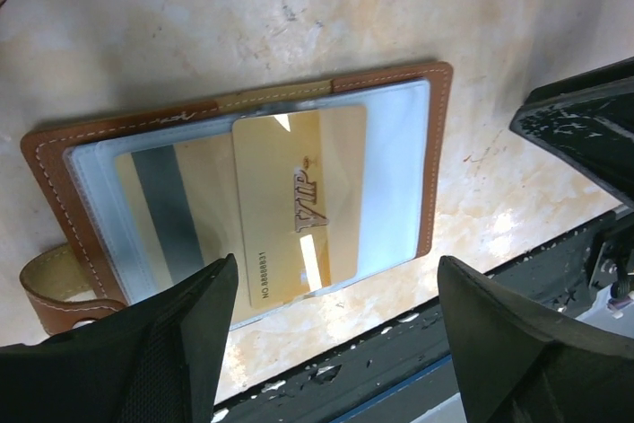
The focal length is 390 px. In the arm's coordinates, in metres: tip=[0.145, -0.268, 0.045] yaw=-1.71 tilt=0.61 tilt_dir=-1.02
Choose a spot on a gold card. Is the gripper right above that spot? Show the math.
Gold card: at (299, 148)
Spot straight below the gripper: (309, 236)
Error right in the image ≈ -0.004 m
Error up in the image ≈ 0.040 m
Image right, in the arm's axes = (cos(yaw), sin(yaw)) = (cos(-1.71), sin(-1.71)) = (-0.139, -0.990)
Image up, in the arm's axes = (-sin(yaw), cos(yaw)) = (0.990, -0.139)
Move = error right × image right + error up × image up = -0.004 × (-0.139, -0.990) + 0.040 × (0.990, -0.139) = (0.040, -0.002) m
Goal = tip + move = (0.145, -0.268) + (0.040, -0.002) = (0.185, -0.270) m
Distance to move = √(0.040² + (-0.002)²) = 0.040 m
Lined up (within 0.02 m)? 0.040 ≥ 0.02, so no
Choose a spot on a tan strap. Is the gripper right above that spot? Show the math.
Tan strap: at (54, 280)
Spot straight below the gripper: (309, 236)
Error right in the image ≈ -0.094 m
Error up in the image ≈ 0.006 m (measured in the arm's xy plane; from this camera angle, the point appears below the landing spot)
Image right, in the arm's axes = (cos(yaw), sin(yaw)) = (cos(-1.71), sin(-1.71)) = (-0.139, -0.990)
Image up, in the arm's axes = (-sin(yaw), cos(yaw)) = (0.990, -0.139)
Move = error right × image right + error up × image up = -0.094 × (-0.139, -0.990) + 0.006 × (0.990, -0.139) = (0.019, 0.092) m
Goal = tip + move = (0.145, -0.268) + (0.019, 0.092) = (0.164, -0.176) m
Distance to move = √(0.019² + 0.092²) = 0.094 m
Lined up (within 0.02 m)? 0.094 ≥ 0.02, so no
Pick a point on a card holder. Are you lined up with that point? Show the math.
Card holder: at (51, 144)
Spot straight below the gripper: (309, 236)
Error right in the image ≈ -0.081 m
Error up in the image ≈ 0.052 m
Image right, in the arm's axes = (cos(yaw), sin(yaw)) = (cos(-1.71), sin(-1.71)) = (-0.139, -0.990)
Image up, in the arm's axes = (-sin(yaw), cos(yaw)) = (0.990, -0.139)
Move = error right × image right + error up × image up = -0.081 × (-0.139, -0.990) + 0.052 × (0.990, -0.139) = (0.063, 0.073) m
Goal = tip + move = (0.145, -0.268) + (0.063, 0.073) = (0.208, -0.195) m
Distance to move = √(0.063² + 0.073²) = 0.096 m
Lined up (within 0.02 m)? 0.096 ≥ 0.02, so no
